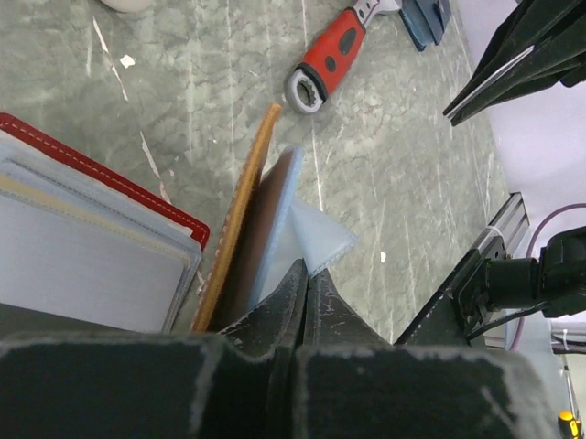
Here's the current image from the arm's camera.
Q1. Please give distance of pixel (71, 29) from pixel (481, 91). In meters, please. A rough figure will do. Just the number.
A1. 0.21

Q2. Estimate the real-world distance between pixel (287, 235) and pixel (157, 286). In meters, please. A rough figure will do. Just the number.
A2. 0.08

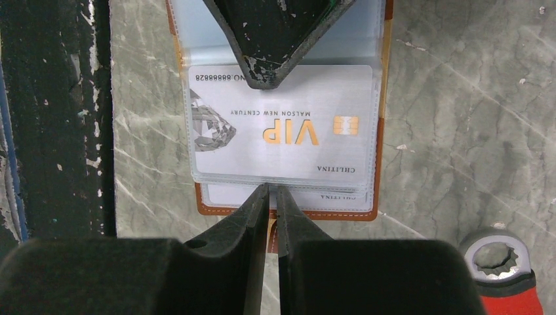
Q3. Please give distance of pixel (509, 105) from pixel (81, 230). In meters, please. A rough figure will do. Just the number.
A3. 0.26

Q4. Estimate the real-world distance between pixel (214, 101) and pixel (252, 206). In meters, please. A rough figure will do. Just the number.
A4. 0.06

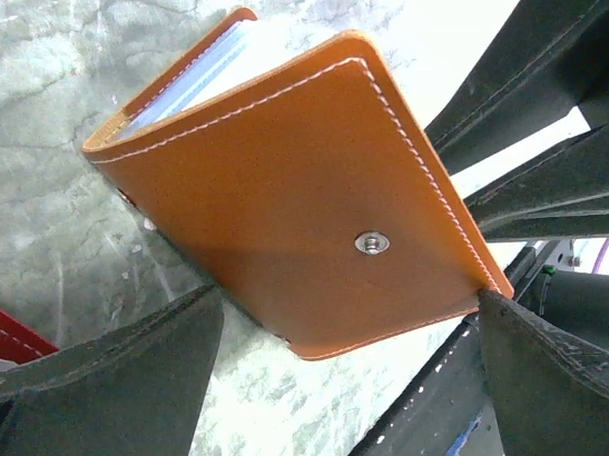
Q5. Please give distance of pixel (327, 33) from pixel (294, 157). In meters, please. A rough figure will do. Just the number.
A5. 0.11

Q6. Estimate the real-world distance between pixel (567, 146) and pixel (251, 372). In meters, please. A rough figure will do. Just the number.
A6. 0.13

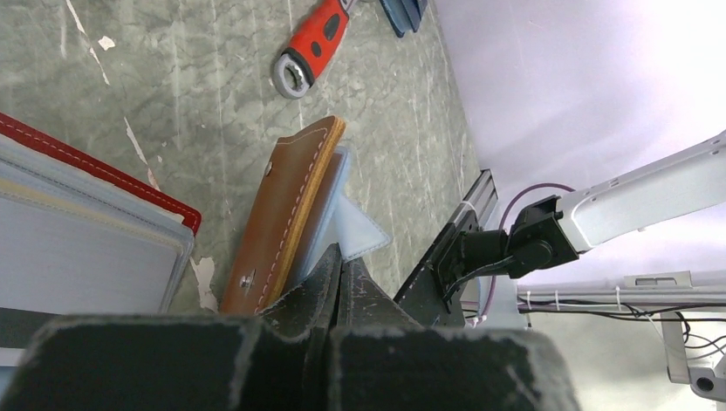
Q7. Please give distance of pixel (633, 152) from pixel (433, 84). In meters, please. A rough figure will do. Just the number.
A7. 0.38

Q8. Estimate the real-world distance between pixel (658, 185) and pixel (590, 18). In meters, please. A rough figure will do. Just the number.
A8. 0.37

